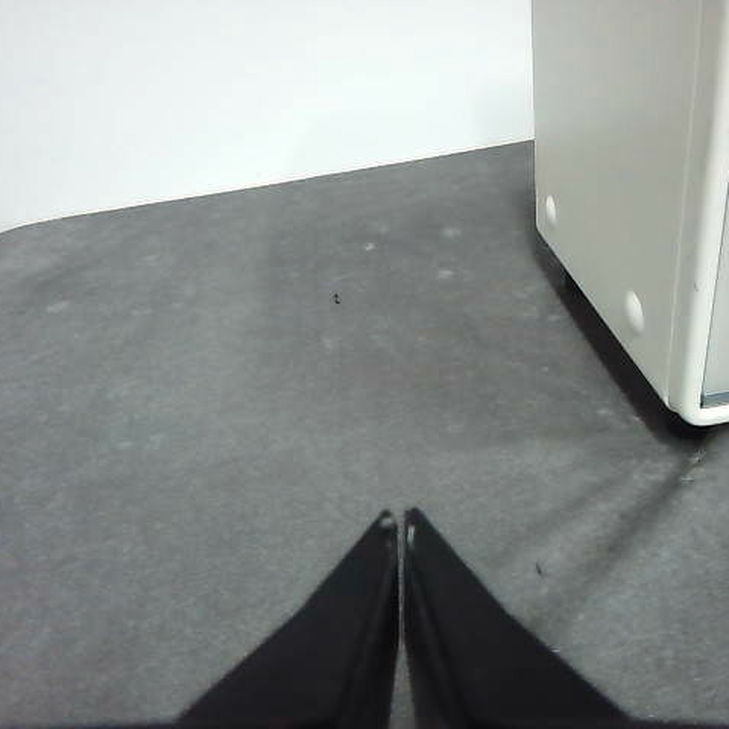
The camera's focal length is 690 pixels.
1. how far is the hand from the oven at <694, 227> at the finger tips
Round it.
17 cm
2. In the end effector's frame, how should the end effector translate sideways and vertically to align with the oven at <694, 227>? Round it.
right 10 cm, then up 3 cm
